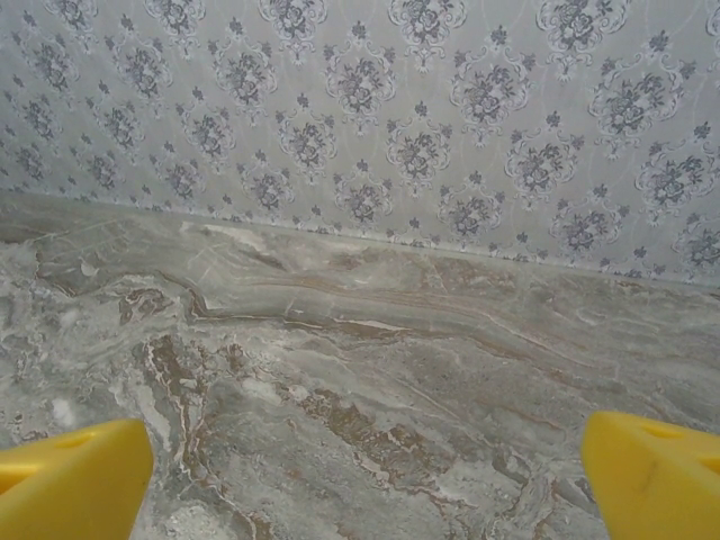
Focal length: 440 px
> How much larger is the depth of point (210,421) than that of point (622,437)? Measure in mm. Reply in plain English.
Roughly 257 millimeters.
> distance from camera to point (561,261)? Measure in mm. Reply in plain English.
Roughly 474 millimeters.
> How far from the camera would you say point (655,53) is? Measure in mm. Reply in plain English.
It's roughly 331 millimeters from the lens.
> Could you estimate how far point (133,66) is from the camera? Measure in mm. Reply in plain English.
450 millimeters.
